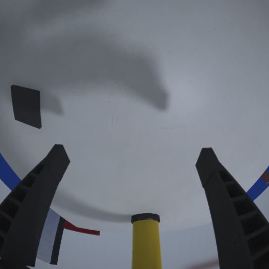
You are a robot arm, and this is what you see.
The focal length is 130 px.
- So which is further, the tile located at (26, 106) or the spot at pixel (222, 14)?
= tile located at (26, 106)
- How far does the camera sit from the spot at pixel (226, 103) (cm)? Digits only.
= 13.1
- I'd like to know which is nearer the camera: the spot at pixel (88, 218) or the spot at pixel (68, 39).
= spot at pixel (68, 39)
